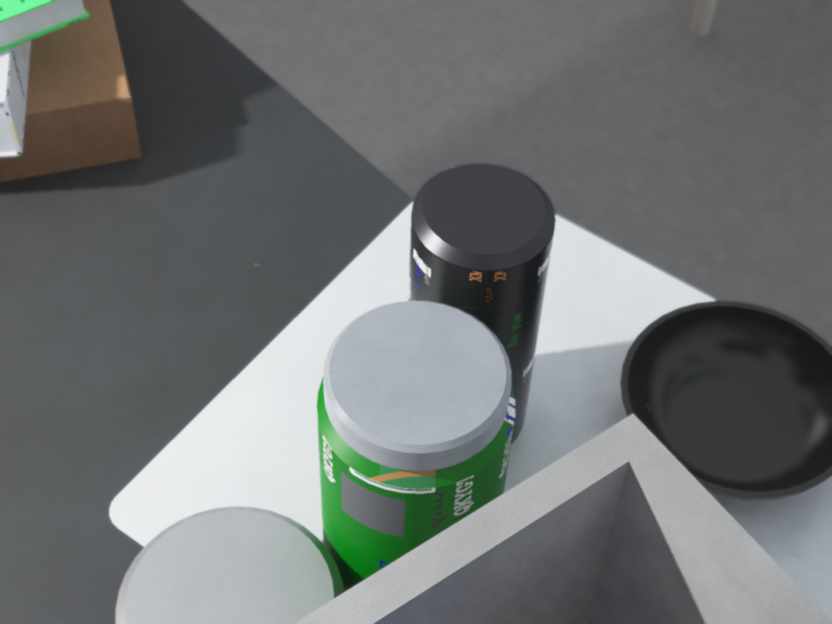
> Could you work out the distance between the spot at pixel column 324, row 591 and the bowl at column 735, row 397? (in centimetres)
21.2
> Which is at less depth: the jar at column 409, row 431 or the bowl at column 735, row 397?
jar
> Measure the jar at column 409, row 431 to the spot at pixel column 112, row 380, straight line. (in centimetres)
20.6
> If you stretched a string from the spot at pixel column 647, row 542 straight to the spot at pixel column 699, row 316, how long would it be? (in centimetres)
17.4
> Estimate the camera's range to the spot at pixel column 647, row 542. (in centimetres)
47.9
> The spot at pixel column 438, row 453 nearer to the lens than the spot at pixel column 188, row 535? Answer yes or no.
Yes
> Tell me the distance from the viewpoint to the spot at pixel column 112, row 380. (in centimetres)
62.6
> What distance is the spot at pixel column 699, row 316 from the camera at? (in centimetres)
62.8
